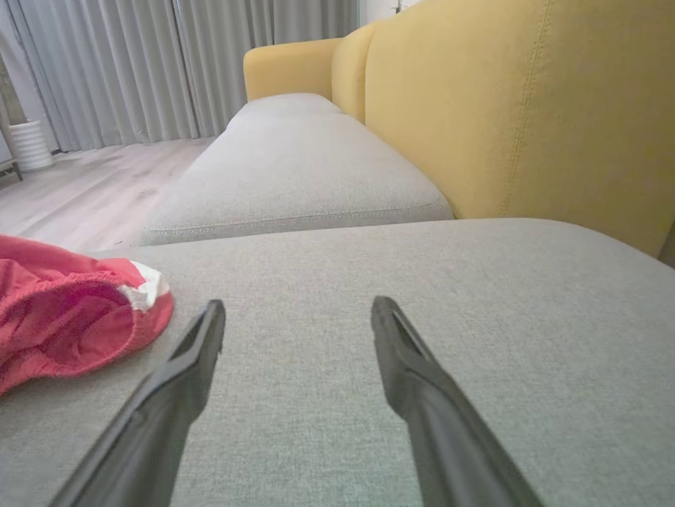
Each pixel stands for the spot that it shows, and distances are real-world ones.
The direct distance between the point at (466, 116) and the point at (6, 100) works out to 3522 mm.
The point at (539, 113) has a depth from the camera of 512 mm.
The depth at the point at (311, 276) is 317 mm.
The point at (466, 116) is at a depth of 629 mm.
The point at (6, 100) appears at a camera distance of 2553 mm.
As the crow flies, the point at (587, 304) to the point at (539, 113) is 324 mm.
